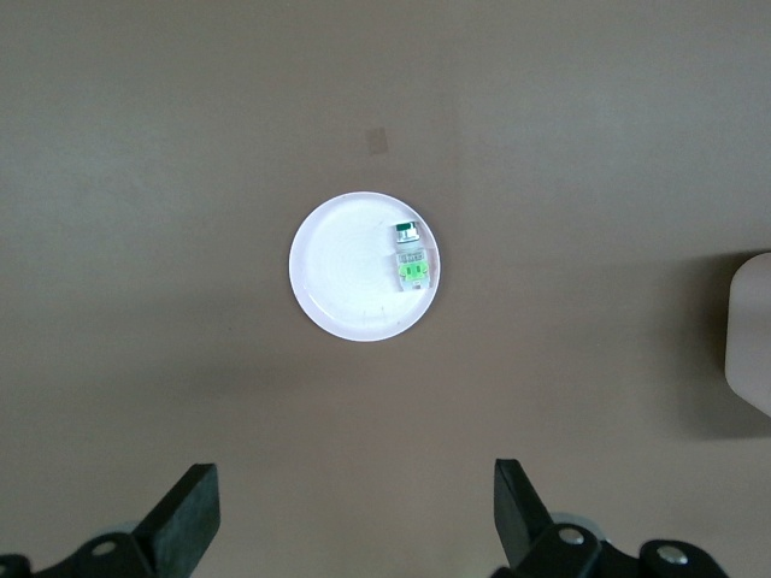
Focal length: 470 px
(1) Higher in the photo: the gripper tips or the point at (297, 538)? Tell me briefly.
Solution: The gripper tips are higher in the photo.
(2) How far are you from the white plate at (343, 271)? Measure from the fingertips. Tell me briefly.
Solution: Roughly 0.436 m.
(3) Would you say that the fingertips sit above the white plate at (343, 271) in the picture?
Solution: No.
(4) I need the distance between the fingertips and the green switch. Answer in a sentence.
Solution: The fingertips are 0.410 m from the green switch.
